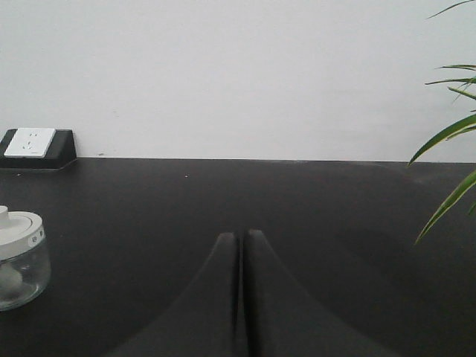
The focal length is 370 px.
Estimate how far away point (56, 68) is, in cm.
82.2
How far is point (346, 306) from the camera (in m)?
0.399
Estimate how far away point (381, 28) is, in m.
0.801
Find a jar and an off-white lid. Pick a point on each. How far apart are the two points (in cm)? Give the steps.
Jar: at (25, 271), depth ~ 37.4 cm
Off-white lid: at (22, 232), depth ~ 37.3 cm
Gap across the image ~ 3.9 cm
Depth gap = 37.4 - 37.3 = 0.1 cm
Distance = sqrt(gap across the image**2 + depth gap**2) = sqrt(3.9**2 + 0.1**2) = 3.9 cm
